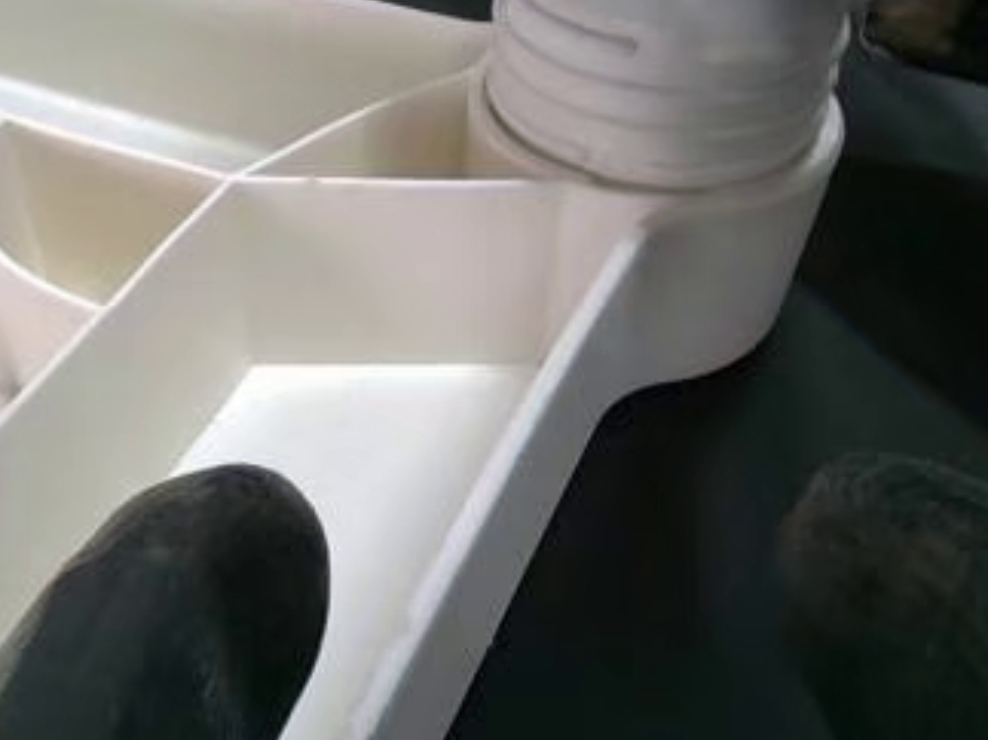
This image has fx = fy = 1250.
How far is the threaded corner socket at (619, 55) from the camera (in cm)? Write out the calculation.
True size ≈ 3.8 cm
Edge pixels: (494, 39), (834, 85)
Size in pixels = √((834 − 494)² + (85 − 39)²) = 343 px
Depth = focal length × true size / size in pixels = 1250 × 3.8 / 343 = 13.8 cm
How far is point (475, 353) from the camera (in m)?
0.16
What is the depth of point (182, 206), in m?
0.14
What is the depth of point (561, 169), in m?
0.14
